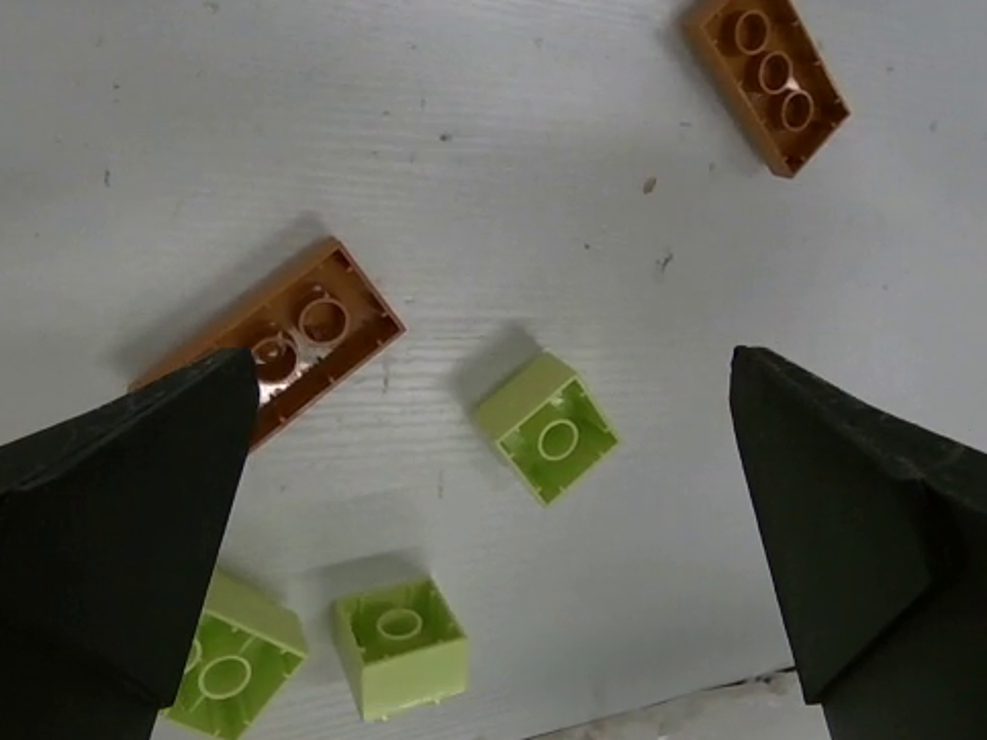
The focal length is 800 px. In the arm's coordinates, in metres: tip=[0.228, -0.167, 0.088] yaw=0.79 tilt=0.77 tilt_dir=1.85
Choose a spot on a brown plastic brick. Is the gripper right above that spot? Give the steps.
Brown plastic brick: pixel (746, 31)
Where the gripper would land: (372, 273)
Gap right in the picture ≈ 0.120 m
Gap up in the picture ≈ 0.065 m
Picture right, in the arm's axes = (cos(yaw), sin(yaw)) = (cos(0.79), sin(0.79)) = (0.704, 0.710)
Picture up, in the arm's axes = (-sin(yaw), cos(yaw)) = (-0.710, 0.704)
Move = gap right × picture right + gap up × picture up = 0.120 × (0.704, 0.710) + 0.065 × (-0.710, 0.704) = (0.038, 0.131) m
Target = tip + move = (0.228, -0.167) + (0.038, 0.131) = (0.266, -0.036) m
Length of the move = √(0.038² + 0.131²) = 0.136 m
Lined up (within 0.02 m)? 0.136 ≥ 0.02, so no
